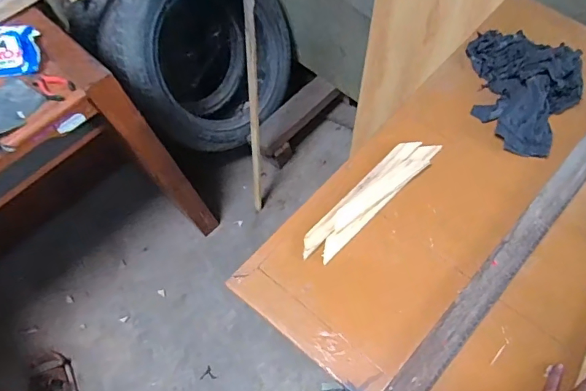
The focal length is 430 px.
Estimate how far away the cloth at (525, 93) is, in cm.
77.7
